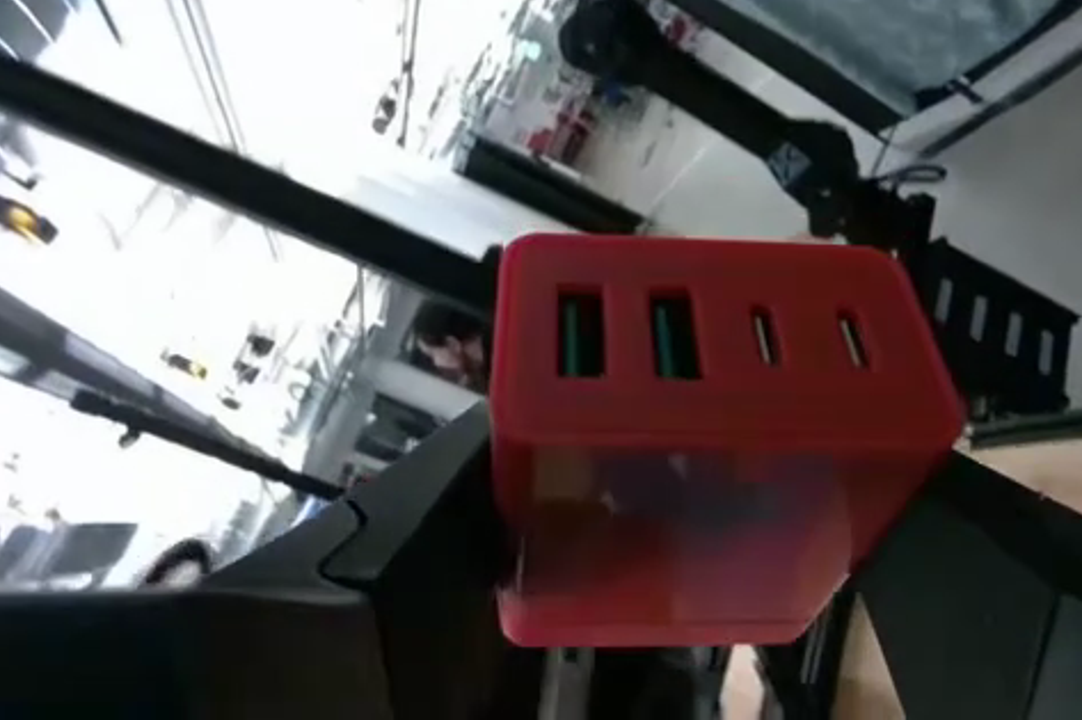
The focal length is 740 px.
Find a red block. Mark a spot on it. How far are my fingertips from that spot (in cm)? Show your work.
Where the fingertips would meet: at (687, 444), depth ~ 11.0 cm
Red block: at (728, 412), depth ~ 7.3 cm
Forward = object depth - fingertip depth = 7.3 - 11.0 = -3.7 cm
Right of the fingertips ~ 0.1 cm
Down from the fingertips ~ -0.9 cm
Total distance = sqrt(forward**2 + right**2 + down**2) = sqrt((-3.7)**2 + 0.1**2 + (-0.9)**2) = 3.8 cm
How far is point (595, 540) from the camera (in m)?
0.084
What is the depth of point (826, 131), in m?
0.763
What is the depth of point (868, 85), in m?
2.958
